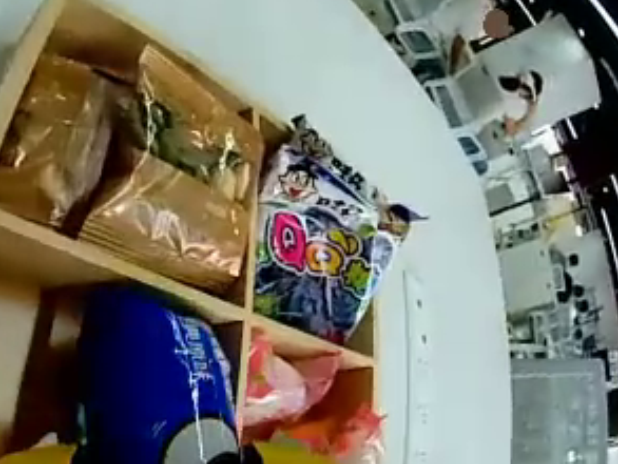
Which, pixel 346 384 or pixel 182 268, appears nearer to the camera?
pixel 182 268

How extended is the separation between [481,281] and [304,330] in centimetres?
61.0

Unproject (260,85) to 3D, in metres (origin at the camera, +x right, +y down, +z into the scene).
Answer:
(-0.030, -0.104, 0.303)

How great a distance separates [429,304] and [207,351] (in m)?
0.375

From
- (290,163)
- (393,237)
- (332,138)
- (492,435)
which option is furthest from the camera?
(492,435)

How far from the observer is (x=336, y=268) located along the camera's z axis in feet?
0.687

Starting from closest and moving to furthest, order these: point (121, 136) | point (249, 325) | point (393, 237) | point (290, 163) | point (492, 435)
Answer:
point (121, 136) → point (249, 325) → point (290, 163) → point (393, 237) → point (492, 435)

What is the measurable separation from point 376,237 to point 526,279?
17.789 ft

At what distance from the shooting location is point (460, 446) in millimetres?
469

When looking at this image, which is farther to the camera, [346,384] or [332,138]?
[332,138]

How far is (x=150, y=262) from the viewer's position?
0.425 feet

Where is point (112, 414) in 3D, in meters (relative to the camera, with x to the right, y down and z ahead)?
(-0.046, 0.045, 0.094)

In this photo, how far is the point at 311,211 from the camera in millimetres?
194

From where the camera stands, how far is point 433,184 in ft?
2.015

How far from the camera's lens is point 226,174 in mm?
156

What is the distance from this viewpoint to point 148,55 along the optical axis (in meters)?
0.132

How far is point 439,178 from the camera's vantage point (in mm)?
661

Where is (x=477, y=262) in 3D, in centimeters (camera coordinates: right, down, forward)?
(30.1, 4.9, 74.0)

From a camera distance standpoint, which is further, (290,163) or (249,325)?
(290,163)

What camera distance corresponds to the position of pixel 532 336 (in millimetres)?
4864

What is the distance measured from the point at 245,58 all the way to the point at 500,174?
3.525 metres

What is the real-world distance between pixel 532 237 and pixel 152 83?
552.6 cm

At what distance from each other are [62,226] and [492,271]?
0.869 meters
